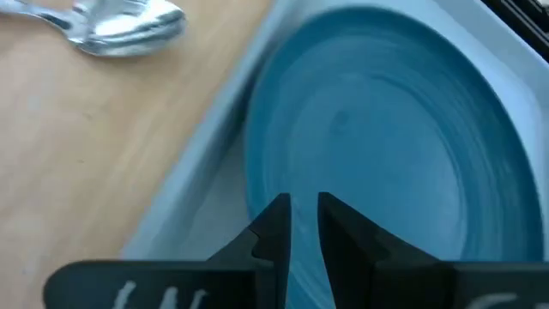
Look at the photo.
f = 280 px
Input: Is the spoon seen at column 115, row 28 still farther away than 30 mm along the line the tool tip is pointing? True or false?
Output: True
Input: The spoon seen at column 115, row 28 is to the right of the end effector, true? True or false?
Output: False
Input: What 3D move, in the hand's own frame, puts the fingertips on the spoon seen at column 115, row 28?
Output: Left 91 mm; up 67 mm; forward 57 mm
